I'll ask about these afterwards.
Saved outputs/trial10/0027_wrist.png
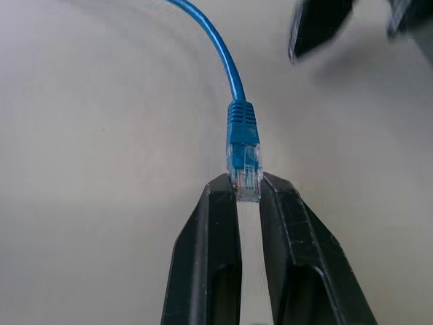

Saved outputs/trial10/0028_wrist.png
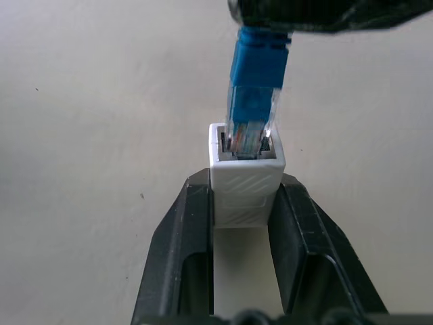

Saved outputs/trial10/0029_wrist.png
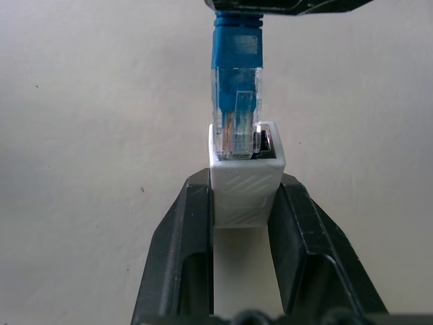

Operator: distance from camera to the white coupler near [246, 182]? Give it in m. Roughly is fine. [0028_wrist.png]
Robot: About 0.08 metres.
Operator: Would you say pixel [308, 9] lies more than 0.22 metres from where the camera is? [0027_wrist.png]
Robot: no
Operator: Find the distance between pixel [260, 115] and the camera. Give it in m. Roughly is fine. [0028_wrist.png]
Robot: 0.07 metres from the camera.
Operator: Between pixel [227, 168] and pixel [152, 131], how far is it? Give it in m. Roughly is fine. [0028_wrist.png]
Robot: 0.06 metres or so.
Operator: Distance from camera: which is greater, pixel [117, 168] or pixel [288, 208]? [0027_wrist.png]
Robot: Probably pixel [117, 168].
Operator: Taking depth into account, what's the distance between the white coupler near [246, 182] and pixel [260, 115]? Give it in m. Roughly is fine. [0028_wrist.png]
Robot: 0.02 metres or so.
